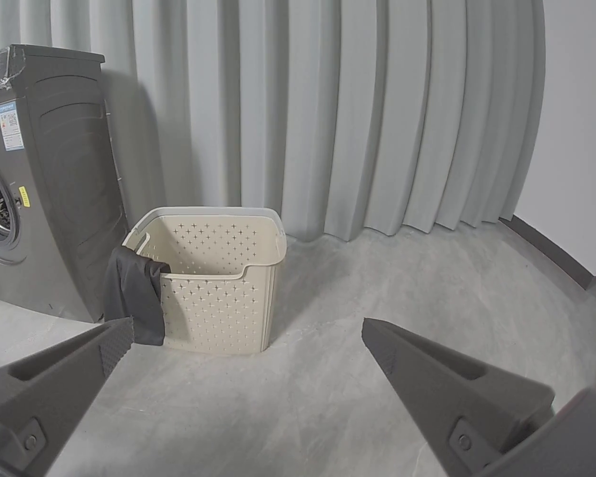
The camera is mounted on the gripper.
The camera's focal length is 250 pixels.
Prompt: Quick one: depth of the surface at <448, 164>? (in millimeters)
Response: It's roughly 1081 millimeters from the lens.

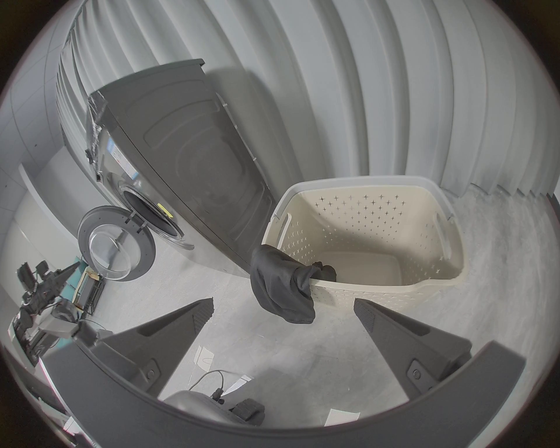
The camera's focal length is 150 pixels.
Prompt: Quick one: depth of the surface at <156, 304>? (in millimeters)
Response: It's roughly 806 millimeters from the lens.

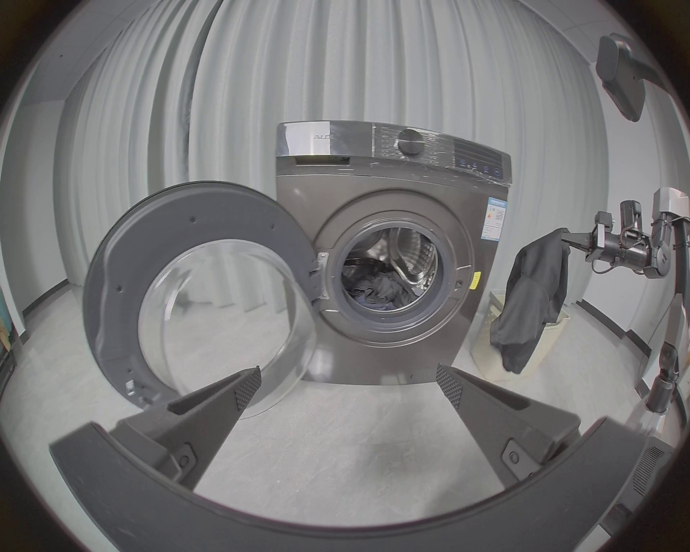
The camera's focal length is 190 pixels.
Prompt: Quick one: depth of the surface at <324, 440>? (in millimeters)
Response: It's roughly 468 millimeters from the lens.

